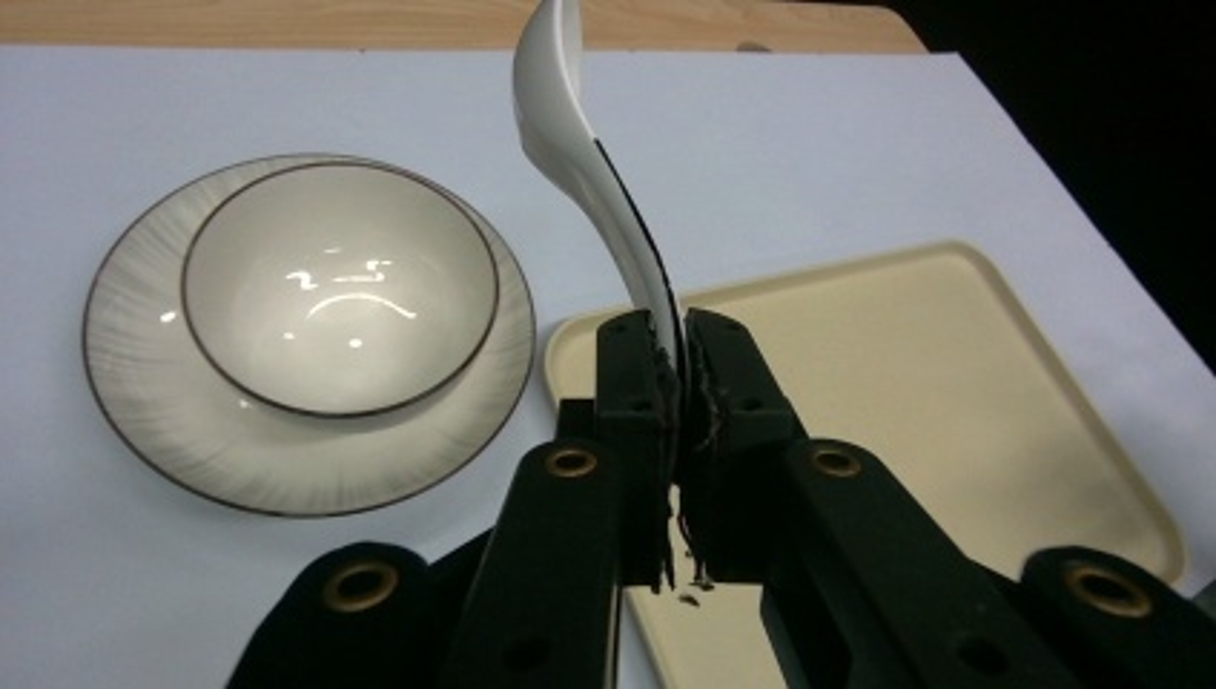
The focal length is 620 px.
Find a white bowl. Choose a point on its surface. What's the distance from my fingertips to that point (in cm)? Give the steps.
Where the fingertips would meet: pixel (661, 386), depth ≈ 11.4 cm
White bowl: pixel (339, 279), depth ≈ 28.6 cm
Forward = object depth - fingertip depth = 28.6 - 11.4 = 17.2 cm
Right of the fingertips ≈ -13.3 cm
Down from the fingertips ≈ -3.7 cm
Total distance = √(forward² + right² + down²) = √(17.2² + (-13.3)² + (-3.7)²) = 22.1 cm
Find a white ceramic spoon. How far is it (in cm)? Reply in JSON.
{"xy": [563, 150], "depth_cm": 11.2}
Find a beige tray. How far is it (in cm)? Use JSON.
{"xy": [913, 363], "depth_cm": 41.4}
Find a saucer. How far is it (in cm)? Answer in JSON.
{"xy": [271, 460], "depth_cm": 25.3}
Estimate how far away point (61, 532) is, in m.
0.234
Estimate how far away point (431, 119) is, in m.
0.384
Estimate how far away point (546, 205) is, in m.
0.381
